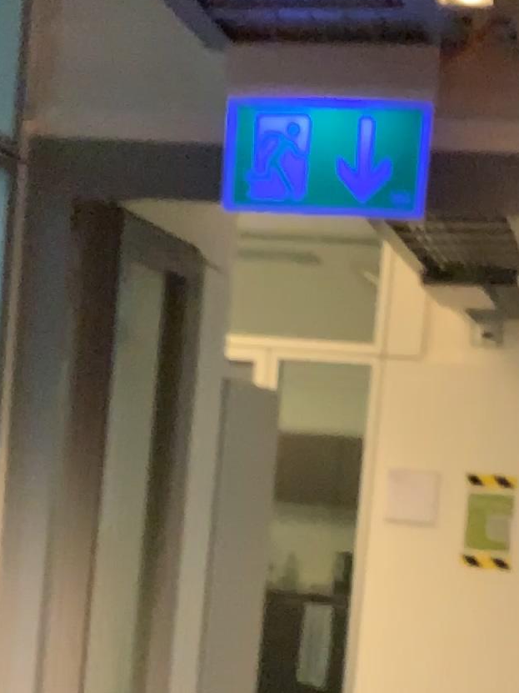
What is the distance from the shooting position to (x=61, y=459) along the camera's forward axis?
2350 millimetres

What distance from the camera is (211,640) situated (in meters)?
3.50

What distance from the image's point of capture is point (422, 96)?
2052 millimetres

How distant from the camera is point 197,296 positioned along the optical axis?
3.16 m

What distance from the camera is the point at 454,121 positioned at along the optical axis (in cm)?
206

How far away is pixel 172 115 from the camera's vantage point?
220 cm

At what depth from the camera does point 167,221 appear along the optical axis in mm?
2966

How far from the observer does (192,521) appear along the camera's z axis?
3.18 meters
